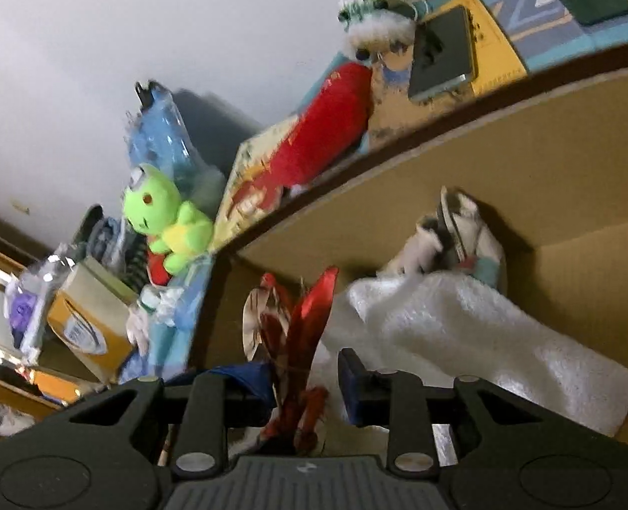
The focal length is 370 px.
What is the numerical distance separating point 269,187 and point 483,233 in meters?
0.35

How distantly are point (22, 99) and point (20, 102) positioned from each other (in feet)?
0.06

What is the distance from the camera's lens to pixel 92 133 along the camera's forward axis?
2.449 ft

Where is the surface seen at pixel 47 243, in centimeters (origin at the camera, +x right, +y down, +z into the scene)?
(-128.4, -6.1, 145.2)

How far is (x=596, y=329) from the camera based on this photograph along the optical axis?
15.1cm

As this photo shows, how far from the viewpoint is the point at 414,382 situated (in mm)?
85

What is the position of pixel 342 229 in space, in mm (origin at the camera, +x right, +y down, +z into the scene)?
(17, -15, 224)

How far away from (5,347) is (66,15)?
3.54 m

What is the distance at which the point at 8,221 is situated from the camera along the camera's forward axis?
1328 millimetres

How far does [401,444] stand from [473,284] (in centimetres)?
12.1

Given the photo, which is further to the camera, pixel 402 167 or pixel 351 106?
pixel 351 106

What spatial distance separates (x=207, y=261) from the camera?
55.2 centimetres

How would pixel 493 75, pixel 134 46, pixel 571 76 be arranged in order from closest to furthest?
pixel 571 76, pixel 493 75, pixel 134 46

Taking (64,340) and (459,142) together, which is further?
(64,340)

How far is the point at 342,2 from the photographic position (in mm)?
407

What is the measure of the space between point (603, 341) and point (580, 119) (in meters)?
0.11

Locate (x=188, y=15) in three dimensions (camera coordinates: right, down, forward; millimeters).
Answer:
(-194, -378, 471)

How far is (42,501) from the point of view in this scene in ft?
0.12

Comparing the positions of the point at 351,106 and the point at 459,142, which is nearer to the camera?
the point at 459,142

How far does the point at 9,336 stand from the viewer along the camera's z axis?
2612mm

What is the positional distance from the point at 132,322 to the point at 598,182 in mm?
660

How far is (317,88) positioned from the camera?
54.5 centimetres

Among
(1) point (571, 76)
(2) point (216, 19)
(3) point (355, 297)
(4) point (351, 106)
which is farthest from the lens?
(2) point (216, 19)
